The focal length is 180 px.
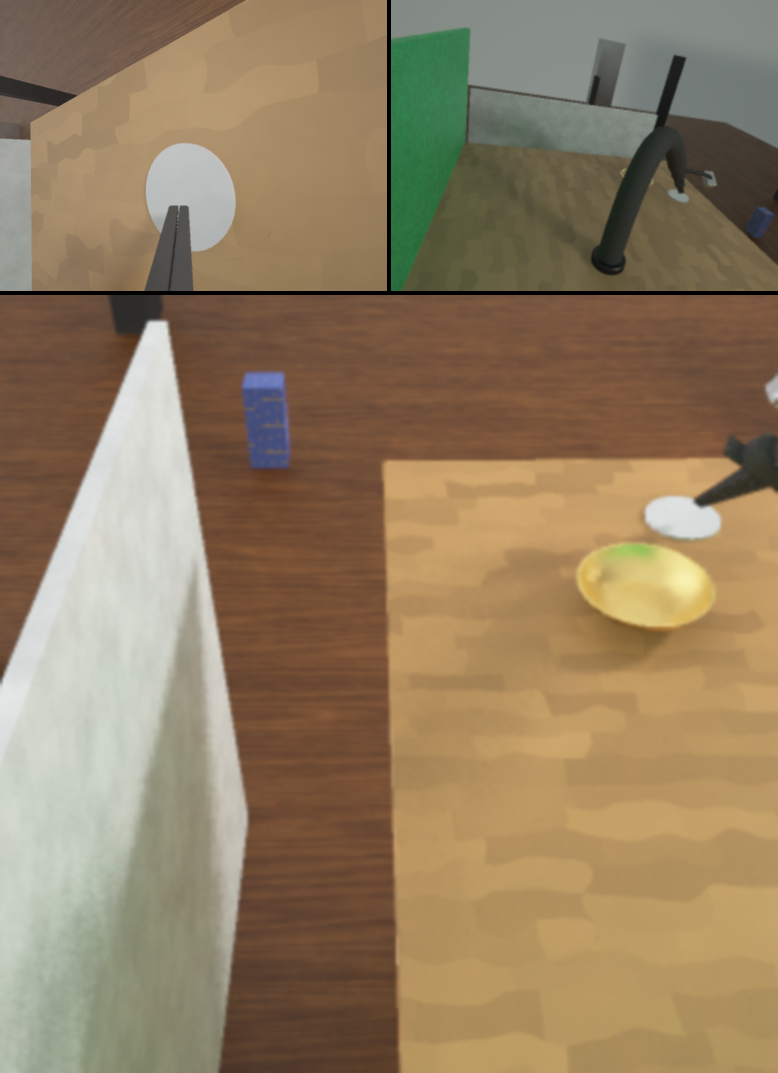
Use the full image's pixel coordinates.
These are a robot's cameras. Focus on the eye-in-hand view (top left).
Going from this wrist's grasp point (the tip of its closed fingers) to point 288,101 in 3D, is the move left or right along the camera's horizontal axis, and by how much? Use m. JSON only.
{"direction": "right", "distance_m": 0.069}

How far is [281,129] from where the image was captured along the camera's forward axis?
0.11 m

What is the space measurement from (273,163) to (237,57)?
8.0 centimetres

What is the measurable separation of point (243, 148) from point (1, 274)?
68.5 cm

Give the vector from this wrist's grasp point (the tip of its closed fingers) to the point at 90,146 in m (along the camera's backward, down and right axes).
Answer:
(-0.106, -0.042, -0.121)

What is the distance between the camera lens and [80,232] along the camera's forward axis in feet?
0.77

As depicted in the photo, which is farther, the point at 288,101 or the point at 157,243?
the point at 157,243

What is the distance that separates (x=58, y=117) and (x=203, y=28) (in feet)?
0.86

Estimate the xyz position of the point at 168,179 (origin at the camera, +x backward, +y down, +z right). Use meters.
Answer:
(-0.156, 0.030, -0.022)

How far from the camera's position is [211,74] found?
142 millimetres

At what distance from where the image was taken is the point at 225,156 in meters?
0.13

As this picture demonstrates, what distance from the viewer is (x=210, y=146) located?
140mm

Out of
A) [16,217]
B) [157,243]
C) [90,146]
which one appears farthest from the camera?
[16,217]

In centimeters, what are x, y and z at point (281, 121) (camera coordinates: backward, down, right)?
(-11.4, -1.5, 5.6)

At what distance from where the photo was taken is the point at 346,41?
9.9 centimetres

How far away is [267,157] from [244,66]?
0.216 ft

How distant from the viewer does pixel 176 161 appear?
0.15 meters

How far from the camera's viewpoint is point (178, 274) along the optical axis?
0.267ft

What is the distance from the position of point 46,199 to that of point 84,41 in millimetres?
1910

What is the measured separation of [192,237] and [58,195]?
24.4cm

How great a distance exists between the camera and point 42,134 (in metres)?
0.31

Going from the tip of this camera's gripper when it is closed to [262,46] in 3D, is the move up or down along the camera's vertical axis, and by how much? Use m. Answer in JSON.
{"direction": "up", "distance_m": 0.110}

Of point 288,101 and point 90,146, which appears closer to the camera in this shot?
point 288,101

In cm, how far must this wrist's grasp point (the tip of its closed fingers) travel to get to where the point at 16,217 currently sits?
61.1

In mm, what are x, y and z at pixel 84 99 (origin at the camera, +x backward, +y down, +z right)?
(-242, -62, -147)

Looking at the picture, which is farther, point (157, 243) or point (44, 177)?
point (44, 177)

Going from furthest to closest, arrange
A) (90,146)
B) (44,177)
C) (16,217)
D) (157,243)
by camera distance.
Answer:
(16,217), (44,177), (90,146), (157,243)
